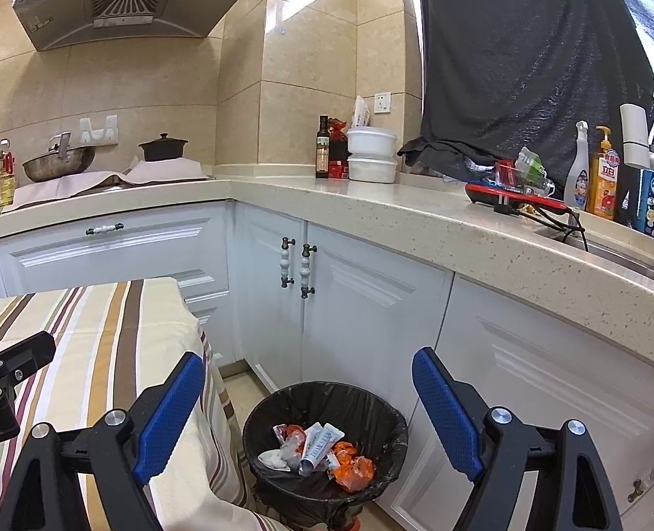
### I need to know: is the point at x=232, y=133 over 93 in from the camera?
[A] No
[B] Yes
[A] No

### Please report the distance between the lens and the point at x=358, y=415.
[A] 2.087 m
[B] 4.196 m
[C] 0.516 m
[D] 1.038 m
[C] 0.516 m

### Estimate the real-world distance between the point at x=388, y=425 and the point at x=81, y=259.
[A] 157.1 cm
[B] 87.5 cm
[B] 87.5 cm

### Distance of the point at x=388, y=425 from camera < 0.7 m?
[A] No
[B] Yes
[B] Yes

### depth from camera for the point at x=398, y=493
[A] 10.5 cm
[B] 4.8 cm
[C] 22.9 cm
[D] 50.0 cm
[D] 50.0 cm

